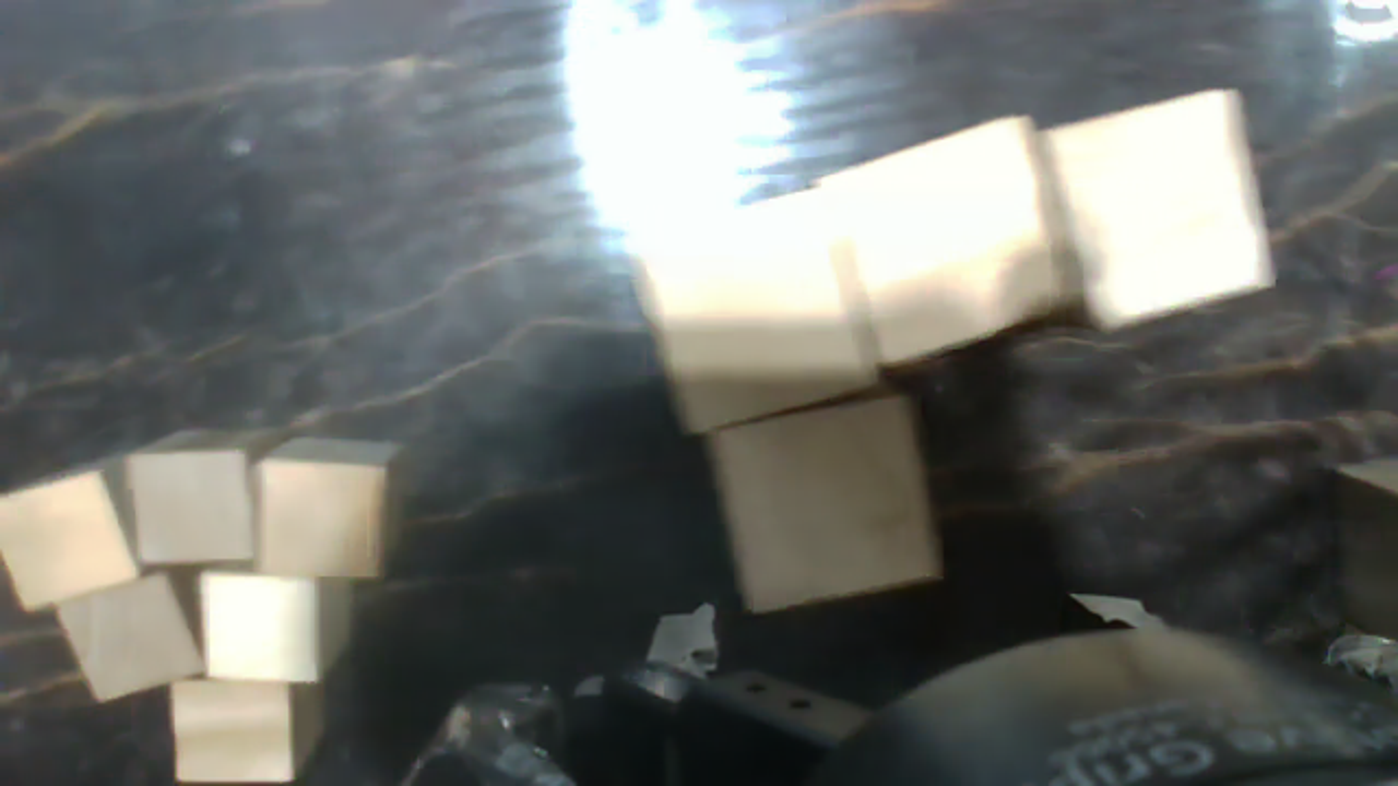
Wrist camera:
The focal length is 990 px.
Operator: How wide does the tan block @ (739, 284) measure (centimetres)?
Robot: 4.5cm, roughly.
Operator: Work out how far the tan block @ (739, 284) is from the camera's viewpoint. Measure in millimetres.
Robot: The tan block @ (739, 284) sits about 237mm away.
